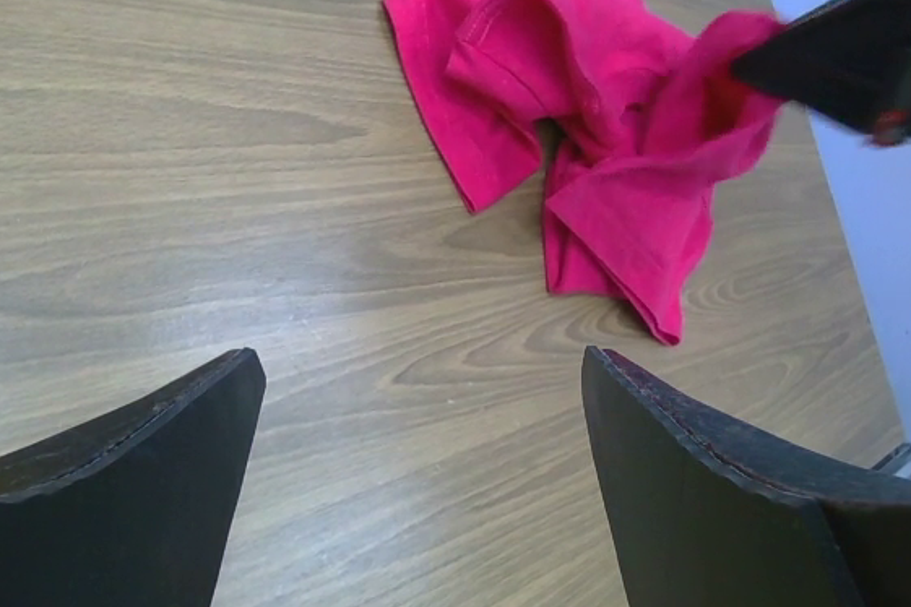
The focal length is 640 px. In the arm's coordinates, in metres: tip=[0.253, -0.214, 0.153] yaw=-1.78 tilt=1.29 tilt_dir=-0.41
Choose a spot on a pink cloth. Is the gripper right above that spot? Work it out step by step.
Pink cloth: at (518, 33)
Going straight down, the gripper lands at: (233, 427)
Gap right in the picture ≈ 0.106 m
Gap up in the picture ≈ 0.203 m
Picture right, in the arm's axes = (cos(yaw), sin(yaw)) = (cos(-1.78), sin(-1.78)) = (-0.208, -0.978)
Picture up, in the arm's axes = (-sin(yaw), cos(yaw)) = (0.978, -0.208)
Move = gap right · picture right + gap up · picture up = 0.106 · (-0.208, -0.978) + 0.203 · (0.978, -0.208) = (0.176, -0.146) m
New position = tip + move = (0.253, -0.214) + (0.176, -0.146) = (0.429, -0.360) m
Distance to move = √(0.176² + (-0.146)²) = 0.229 m
Lined up (within 0.02 m)? 0.229 ≥ 0.02, so no
